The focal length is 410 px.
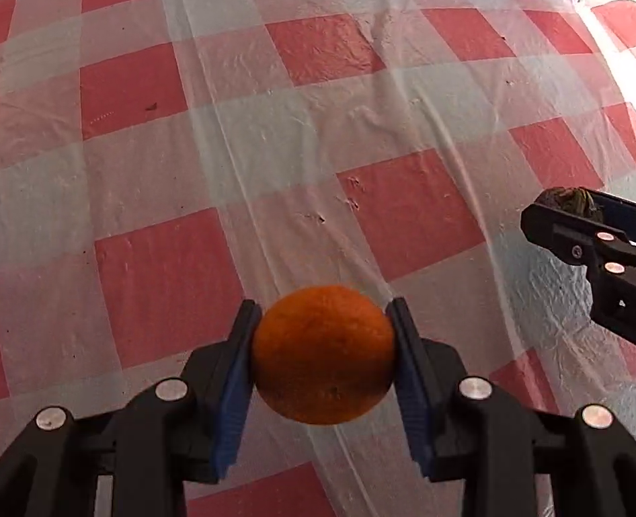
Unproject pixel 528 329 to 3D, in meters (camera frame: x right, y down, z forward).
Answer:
(0.096, 0.035, 0.172)

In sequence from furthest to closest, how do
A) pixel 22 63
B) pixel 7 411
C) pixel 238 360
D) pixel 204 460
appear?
pixel 22 63 → pixel 7 411 → pixel 238 360 → pixel 204 460

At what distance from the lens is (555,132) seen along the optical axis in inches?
8.67

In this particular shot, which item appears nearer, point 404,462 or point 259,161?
point 404,462

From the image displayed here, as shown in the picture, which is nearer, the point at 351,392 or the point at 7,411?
the point at 351,392

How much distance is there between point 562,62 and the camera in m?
0.25

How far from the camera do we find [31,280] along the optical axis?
0.14 m

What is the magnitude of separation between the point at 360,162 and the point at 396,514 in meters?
0.15

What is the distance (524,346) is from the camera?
0.17 meters

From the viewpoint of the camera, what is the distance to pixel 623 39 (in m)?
0.28

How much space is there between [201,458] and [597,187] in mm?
252

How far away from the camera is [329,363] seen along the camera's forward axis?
95 mm

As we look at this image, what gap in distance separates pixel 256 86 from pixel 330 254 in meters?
0.10

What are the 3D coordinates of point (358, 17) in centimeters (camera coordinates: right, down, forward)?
(2.5, -15.0, 22.6)

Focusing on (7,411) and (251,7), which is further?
(251,7)

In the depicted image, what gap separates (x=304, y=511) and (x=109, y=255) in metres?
0.13

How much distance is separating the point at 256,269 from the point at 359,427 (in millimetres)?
74

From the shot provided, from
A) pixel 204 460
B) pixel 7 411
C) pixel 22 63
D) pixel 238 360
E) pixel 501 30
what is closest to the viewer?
pixel 204 460

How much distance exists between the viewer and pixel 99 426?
74 millimetres

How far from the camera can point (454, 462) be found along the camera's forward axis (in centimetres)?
6.7

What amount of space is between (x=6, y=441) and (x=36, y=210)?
103 millimetres

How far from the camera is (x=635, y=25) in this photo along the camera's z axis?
256 mm

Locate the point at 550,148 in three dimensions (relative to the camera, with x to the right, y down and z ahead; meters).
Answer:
(0.140, -0.062, 0.214)
